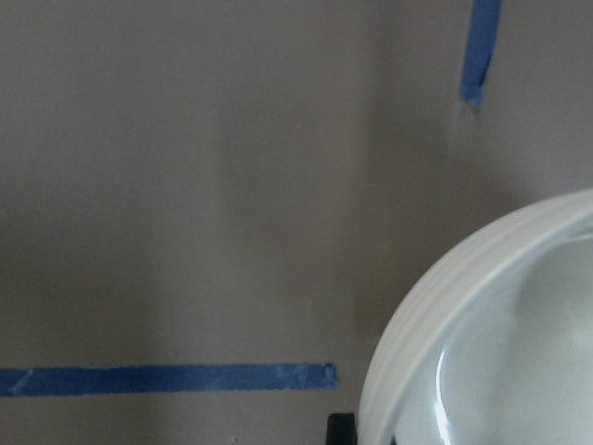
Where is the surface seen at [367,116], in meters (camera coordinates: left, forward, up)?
(-0.022, 0.174, 0.033)

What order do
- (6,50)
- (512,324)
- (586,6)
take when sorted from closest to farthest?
(6,50)
(586,6)
(512,324)

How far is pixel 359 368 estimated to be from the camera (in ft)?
0.633

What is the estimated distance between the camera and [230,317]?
0.182 m

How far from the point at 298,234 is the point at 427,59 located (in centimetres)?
6.8

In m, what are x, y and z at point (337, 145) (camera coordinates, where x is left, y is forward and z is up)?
(-0.013, 0.175, 0.024)

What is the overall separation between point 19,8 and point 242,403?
0.137 meters

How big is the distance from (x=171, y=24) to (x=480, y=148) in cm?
10.3

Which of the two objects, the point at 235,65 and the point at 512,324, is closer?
the point at 235,65

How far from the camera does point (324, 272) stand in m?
0.183

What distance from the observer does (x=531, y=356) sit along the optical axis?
0.201 meters

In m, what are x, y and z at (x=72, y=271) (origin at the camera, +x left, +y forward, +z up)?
(0.068, 0.171, -0.015)

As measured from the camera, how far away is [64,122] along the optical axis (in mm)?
162

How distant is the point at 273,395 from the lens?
190mm

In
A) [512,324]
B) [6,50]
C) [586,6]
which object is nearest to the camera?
[6,50]

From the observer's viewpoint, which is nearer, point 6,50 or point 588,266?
point 6,50

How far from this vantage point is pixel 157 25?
16.0 centimetres

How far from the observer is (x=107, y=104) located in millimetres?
163

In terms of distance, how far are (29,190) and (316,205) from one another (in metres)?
0.085

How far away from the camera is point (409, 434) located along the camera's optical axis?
7.76 inches

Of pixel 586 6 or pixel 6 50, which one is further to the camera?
pixel 586 6

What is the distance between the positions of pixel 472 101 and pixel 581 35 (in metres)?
0.042

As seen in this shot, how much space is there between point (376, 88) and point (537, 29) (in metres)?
0.056
